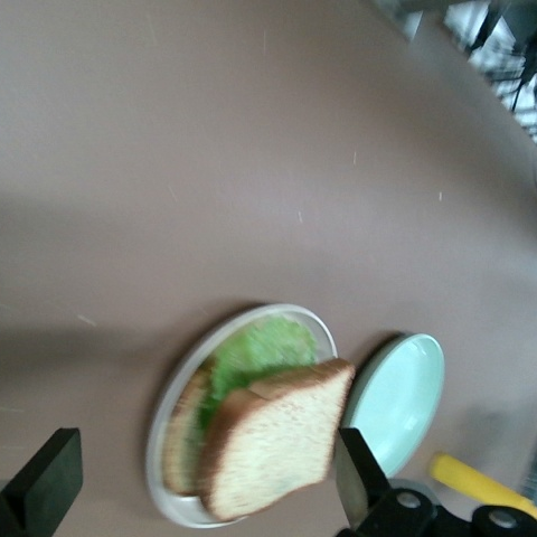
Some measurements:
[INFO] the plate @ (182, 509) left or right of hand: left
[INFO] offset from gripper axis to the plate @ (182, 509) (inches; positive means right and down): (-1.4, 5.8)
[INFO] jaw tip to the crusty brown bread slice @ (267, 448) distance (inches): 5.7
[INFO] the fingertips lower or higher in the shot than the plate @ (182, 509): higher
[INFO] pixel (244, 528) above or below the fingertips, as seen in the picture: below
